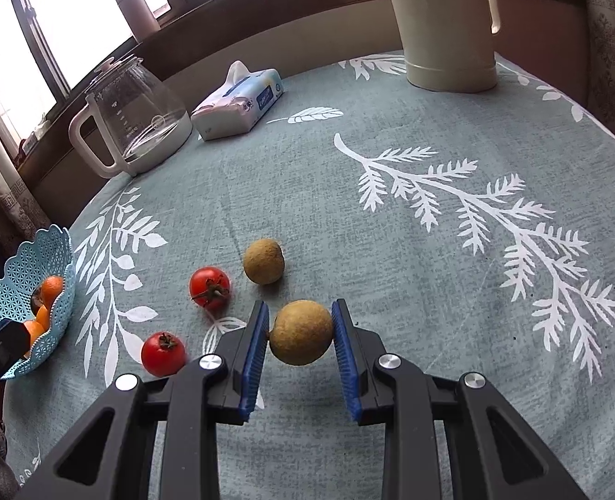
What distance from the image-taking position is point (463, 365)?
0.355ft

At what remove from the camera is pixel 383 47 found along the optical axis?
448 mm

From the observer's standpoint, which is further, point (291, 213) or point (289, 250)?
point (291, 213)

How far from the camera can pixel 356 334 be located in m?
0.097

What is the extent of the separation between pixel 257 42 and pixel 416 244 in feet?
1.753

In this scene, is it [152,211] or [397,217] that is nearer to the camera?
[397,217]

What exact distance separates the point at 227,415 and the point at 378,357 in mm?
48

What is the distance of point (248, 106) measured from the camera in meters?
0.332

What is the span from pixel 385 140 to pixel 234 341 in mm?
207

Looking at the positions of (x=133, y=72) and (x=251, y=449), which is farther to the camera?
(x=133, y=72)

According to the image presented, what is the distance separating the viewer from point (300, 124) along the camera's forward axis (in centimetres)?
29.7

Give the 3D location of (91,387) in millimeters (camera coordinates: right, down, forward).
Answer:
(-174, 116, 161)

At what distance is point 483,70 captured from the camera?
0.234m

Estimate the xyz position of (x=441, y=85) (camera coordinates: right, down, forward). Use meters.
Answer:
(0.158, -0.189, 0.262)

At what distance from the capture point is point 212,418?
0.065m

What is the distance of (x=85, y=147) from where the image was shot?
32.9 cm

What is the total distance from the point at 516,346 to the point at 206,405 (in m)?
0.130
